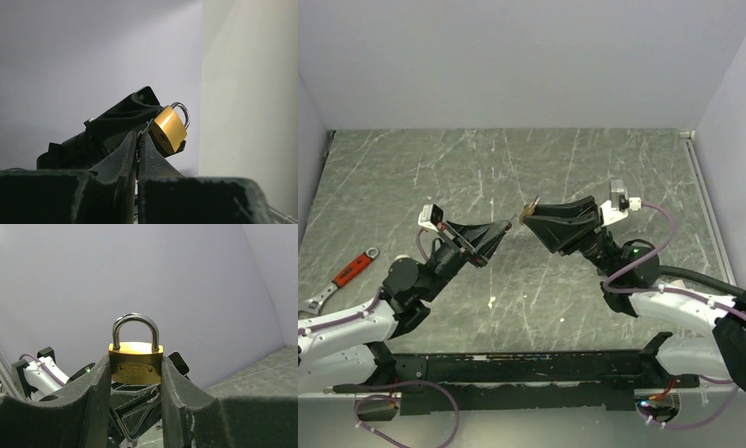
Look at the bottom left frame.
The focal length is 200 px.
**Any idea how wide the brass padlock @ (135,361) is?**
37 mm

